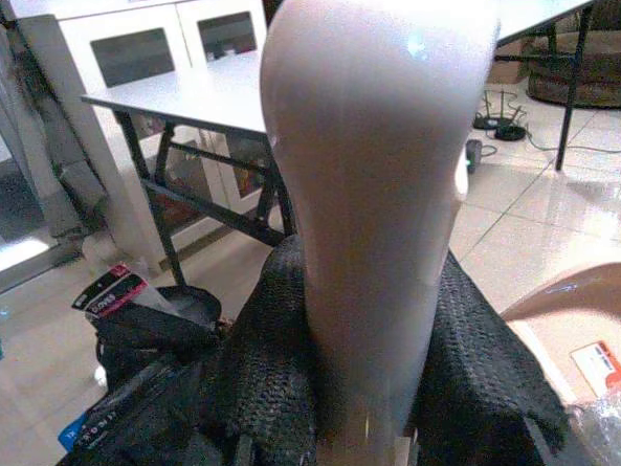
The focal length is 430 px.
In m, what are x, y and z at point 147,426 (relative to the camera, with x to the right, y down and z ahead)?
(-0.293, 0.349, 0.782)

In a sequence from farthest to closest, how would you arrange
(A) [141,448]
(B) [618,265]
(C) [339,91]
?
(A) [141,448] → (B) [618,265] → (C) [339,91]

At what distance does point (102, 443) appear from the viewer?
30.31 inches

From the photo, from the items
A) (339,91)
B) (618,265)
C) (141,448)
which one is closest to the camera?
(339,91)

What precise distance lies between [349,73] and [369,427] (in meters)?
0.05

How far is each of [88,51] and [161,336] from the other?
0.84 m

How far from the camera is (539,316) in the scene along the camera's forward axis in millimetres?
620

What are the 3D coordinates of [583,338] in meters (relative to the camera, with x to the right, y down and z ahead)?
(0.382, 0.148, 0.590)

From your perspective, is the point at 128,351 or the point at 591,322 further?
the point at 128,351

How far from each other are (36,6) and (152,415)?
1033mm

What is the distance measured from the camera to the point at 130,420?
2.595 feet

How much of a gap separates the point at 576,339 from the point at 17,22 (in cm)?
164.6

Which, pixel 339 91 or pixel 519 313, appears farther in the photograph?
pixel 519 313

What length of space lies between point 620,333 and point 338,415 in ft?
2.20

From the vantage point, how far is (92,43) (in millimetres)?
1192

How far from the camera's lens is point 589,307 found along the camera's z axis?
1.979 ft

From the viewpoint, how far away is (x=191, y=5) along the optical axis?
1319mm

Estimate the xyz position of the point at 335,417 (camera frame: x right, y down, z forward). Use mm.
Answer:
(4, 29, 68)

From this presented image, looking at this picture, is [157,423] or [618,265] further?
[157,423]

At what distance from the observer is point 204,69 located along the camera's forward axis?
1110mm

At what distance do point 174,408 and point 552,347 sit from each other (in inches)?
25.43

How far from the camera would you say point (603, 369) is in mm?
565

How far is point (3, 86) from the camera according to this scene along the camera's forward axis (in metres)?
1.41
